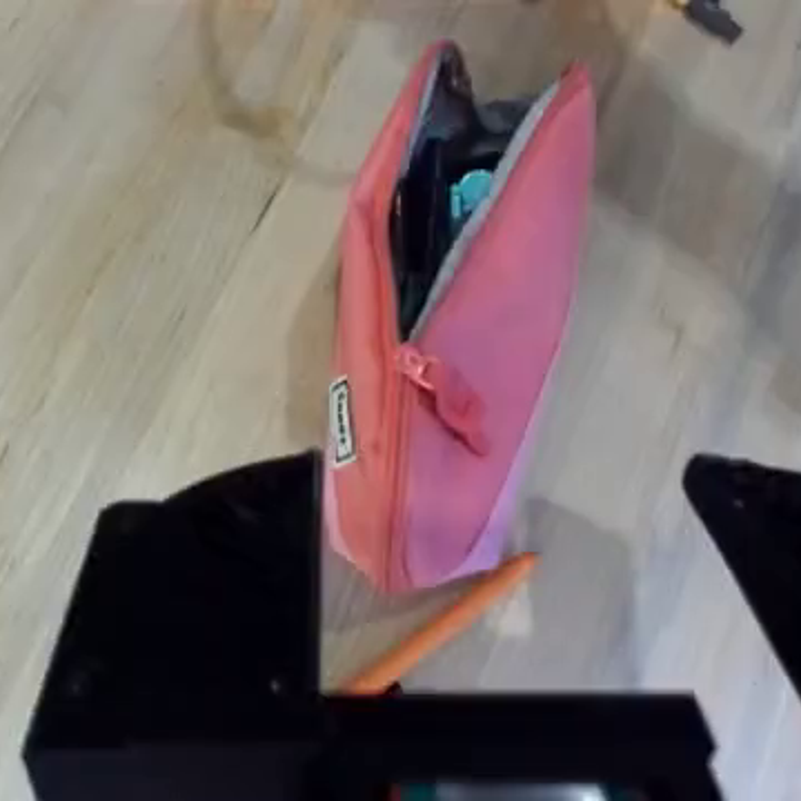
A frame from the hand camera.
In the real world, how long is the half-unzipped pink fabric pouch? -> Roughly 226 millimeters
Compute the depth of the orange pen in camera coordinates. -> Roughly 352 millimeters
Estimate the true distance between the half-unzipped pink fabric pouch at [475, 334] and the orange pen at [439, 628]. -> Roughly 130 millimeters
